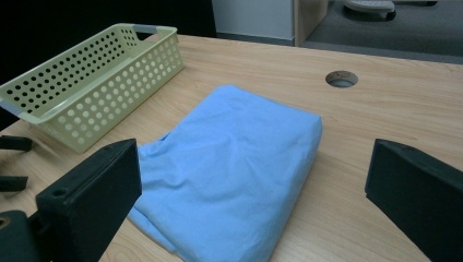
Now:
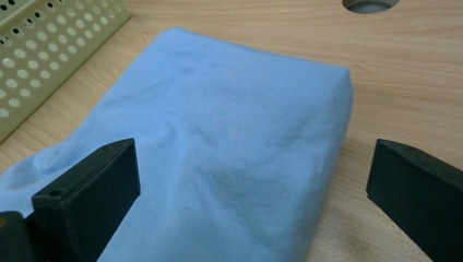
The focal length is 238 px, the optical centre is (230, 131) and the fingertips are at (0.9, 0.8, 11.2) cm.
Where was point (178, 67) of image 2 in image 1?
[233, 106]
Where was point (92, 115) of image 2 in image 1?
[178, 127]
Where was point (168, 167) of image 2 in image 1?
[228, 156]
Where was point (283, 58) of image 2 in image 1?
[290, 108]
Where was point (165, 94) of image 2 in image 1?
[224, 119]
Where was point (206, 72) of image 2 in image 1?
[250, 111]
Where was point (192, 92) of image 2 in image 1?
[241, 120]
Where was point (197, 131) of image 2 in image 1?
[244, 139]
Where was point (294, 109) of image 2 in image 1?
[295, 131]
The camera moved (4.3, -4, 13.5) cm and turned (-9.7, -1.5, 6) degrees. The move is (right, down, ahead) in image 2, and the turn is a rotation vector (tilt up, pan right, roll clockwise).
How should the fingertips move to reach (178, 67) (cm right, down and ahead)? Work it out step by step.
Match in image 1: (233, 106)
Lens distortion: small
Corrected for the turn = (233, 106) rotated by (9.7, 1.5, -6) degrees = (235, 64)
Shift in x = 235 - 178 = 57 px
Pixels from centre = 235 - 230 = 5 px
Depth = (focal length * move right - pixels from centre * move ahead) / shift = (238 * 4.3 - 5 * 13.5) / 57 = (1023.4 - 67.5) / 57 = 955.9 / 57 = 16.8 cm
Right of the camera = (x - centre x) * depth / focal length = (178 - 230) * 16.8 / 238 = -3.7 cm
Down from the camera = (y - centre y) * depth / focal length = (67 - 131) * 16.8 / 238 = -4.5 cm
Offset = (right, down, depth) - fingertips = (-3.7, -4.5, 16.8) - (0.9, 0.8, 11.2) = (-4.6, -5.3, 5.6) cm
Between the fingers? no
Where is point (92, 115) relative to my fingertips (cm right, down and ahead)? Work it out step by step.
Match in image 1: (178, 127)
Lens distortion: small
Corrected for the turn = (178, 127) rotated by (9.7, 1.5, -6) degrees = (181, 92)
Shift in x = 181 - 92 = 89 px
Pixels from centre = 181 - 230 = -49 px
Depth = (focal length * move right - pixels from centre * move ahead) / shift = (238 * 4.3 - (-49) * 13.5) / 89 = (1023.4 - (-661.5)) / 89 = 1684.9 / 89 = 18.9 cm
Right of the camera = (x - centre x) * depth / focal length = (92 - 230) * 18.9 / 238 = -11.0 cm
Down from the camera = (y - centre y) * depth / focal length = (115 - 131) * 18.9 / 238 = -1.3 cm
Offset = (right, down, depth) - fingertips = (-11.0, -1.3, 18.9) - (0.9, 0.8, 11.2) = (-11.9, -2.1, 7.7) cm
Between the fingers? no
